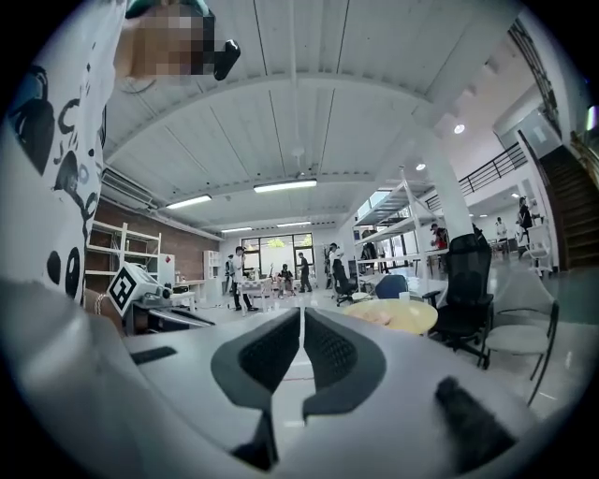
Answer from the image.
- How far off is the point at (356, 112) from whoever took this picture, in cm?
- About 145.8 centimetres.
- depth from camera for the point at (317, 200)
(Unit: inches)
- Roughly 164.4 inches from the viewpoint.
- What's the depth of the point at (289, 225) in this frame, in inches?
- Somewhere near 206.2 inches.
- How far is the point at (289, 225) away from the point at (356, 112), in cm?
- They're about 414.5 centimetres apart.
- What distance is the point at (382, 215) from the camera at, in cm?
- About 263.1 centimetres.
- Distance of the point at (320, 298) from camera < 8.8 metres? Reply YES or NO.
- YES.
